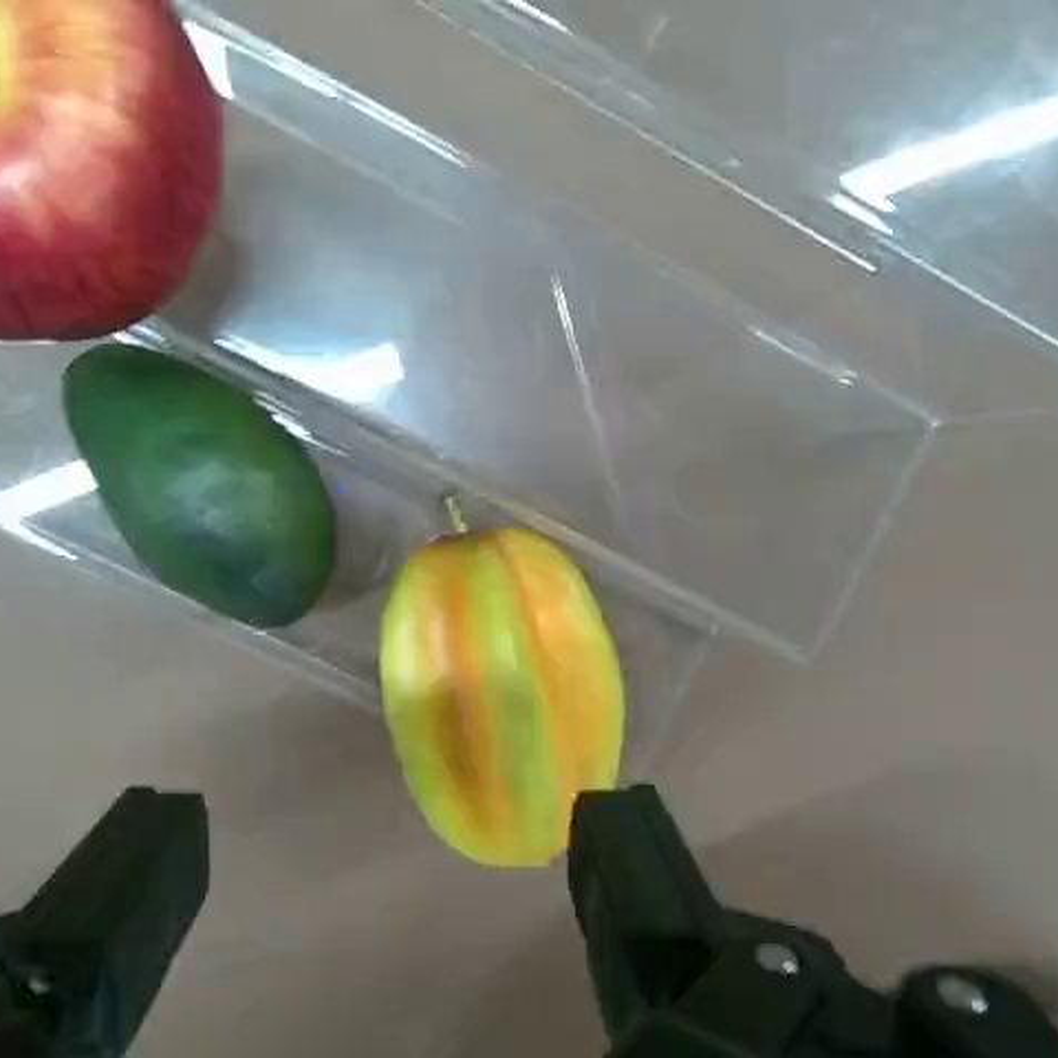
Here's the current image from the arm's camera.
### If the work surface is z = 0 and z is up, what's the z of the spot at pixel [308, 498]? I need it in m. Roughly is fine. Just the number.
0.07

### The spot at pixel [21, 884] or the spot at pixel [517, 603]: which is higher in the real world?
spot at pixel [517, 603]

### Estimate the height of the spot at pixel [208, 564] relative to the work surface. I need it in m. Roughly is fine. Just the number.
0.08

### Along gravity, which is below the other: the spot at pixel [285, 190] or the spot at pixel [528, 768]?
spot at pixel [285, 190]

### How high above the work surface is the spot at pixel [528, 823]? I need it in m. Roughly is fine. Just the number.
0.09

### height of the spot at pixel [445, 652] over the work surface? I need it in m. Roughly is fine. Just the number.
0.08

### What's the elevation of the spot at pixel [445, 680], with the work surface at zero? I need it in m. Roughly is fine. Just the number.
0.08

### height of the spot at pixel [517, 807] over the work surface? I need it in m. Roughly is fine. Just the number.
0.09

